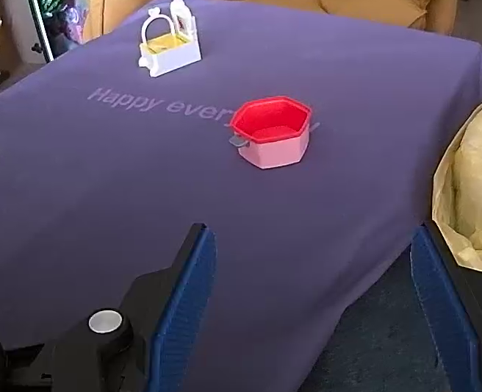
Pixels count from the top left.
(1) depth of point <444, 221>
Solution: 0.321 meters
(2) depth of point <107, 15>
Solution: 0.792 meters
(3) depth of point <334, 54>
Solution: 0.537 meters
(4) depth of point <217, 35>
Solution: 0.630 meters
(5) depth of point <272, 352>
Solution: 0.259 meters
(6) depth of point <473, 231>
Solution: 0.299 meters
